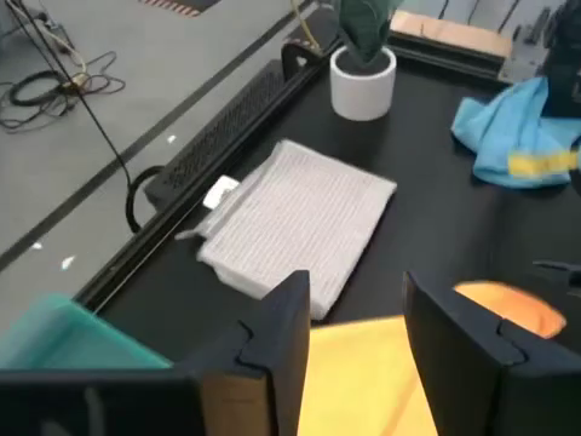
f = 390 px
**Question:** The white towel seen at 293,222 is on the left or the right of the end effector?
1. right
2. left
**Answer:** 2. left

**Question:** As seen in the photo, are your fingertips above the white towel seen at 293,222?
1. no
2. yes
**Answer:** 1. no

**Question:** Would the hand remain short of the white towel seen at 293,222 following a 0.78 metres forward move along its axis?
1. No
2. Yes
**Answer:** 1. No

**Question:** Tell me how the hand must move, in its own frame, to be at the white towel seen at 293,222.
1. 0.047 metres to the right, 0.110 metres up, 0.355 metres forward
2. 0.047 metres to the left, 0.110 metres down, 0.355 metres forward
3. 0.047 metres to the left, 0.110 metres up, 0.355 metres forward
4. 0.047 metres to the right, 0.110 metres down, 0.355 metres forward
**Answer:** 2. 0.047 metres to the left, 0.110 metres down, 0.355 metres forward

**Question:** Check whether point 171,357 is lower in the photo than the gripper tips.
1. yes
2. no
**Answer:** 1. yes

